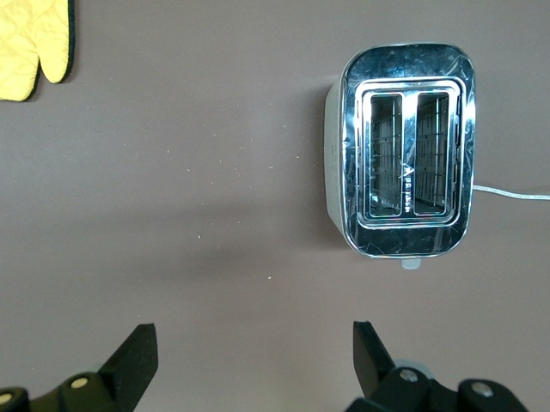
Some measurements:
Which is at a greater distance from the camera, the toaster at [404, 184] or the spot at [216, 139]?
When the toaster at [404, 184] and the spot at [216, 139] are compared by camera distance, the farther is the spot at [216, 139].
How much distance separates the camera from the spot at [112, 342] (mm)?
The spot at [112, 342] appears at a camera distance of 619 millimetres.
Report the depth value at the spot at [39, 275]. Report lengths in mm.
The depth of the spot at [39, 275] is 602 millimetres.
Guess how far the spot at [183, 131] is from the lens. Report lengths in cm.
From the viewpoint of this photo, the spot at [183, 131] is 55.7 centimetres away.
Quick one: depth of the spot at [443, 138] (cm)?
Along the camera's viewing axis, the spot at [443, 138] is 38.5 centimetres out.
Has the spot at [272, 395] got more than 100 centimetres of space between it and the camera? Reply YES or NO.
NO.
